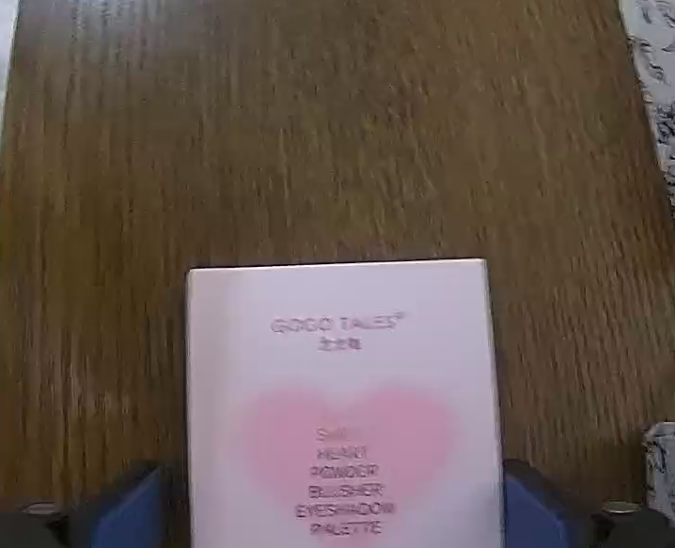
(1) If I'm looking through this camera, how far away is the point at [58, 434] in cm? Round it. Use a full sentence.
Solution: The point at [58, 434] has a depth from the camera of 15 centimetres.
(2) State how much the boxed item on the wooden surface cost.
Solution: Can't tell from the photo.
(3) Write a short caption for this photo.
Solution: Cosmetics box on a wooden surface
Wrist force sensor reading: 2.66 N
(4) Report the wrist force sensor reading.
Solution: 2.66 N
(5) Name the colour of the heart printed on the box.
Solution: Pink
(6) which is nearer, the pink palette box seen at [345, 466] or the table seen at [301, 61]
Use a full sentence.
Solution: When the pink palette box seen at [345, 466] and the table seen at [301, 61] are compared by distance to the camera, the closer is the pink palette box.
